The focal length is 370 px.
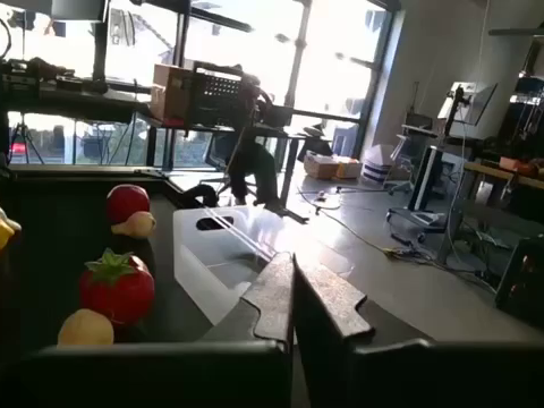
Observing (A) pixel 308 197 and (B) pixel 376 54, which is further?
(B) pixel 376 54

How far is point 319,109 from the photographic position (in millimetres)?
4812

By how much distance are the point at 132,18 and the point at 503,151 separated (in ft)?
10.59

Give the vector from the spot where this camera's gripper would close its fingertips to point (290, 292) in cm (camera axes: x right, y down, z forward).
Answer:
(-0.4, 0.0, -3.2)

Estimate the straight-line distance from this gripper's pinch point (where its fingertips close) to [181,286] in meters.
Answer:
0.36

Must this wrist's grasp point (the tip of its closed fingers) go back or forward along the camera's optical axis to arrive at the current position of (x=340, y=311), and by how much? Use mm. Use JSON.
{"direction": "back", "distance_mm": 40}

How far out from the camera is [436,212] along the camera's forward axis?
13.440 feet

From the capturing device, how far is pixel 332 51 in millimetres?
4597

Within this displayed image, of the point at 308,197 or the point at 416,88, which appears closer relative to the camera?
the point at 308,197

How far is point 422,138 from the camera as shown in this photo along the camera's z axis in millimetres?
4917

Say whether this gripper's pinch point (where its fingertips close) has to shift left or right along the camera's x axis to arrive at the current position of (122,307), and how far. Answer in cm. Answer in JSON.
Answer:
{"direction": "left", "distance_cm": 14.1}

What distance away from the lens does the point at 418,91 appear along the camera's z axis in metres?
5.08

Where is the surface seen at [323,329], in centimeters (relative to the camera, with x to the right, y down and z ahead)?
(1.0, 2.4, 7.2)

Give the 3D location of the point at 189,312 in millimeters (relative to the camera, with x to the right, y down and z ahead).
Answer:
(-89, 117, 396)

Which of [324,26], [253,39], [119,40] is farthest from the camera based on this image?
[324,26]

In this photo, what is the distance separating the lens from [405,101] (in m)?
5.08

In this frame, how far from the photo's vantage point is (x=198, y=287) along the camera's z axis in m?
0.37

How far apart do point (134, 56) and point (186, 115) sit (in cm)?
124.0

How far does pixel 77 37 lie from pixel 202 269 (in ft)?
10.18

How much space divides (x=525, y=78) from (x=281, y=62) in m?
3.15

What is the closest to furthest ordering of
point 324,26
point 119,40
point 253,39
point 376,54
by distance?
point 119,40 → point 253,39 → point 324,26 → point 376,54

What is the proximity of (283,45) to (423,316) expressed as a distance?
3.29 meters

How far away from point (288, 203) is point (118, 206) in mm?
3390

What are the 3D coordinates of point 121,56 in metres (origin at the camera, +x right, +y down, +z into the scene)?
(-1.321, -1.299, 3.183)

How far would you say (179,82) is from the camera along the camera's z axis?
238.7 cm

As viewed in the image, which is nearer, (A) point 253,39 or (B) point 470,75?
(A) point 253,39

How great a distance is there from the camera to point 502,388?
0.119 ft
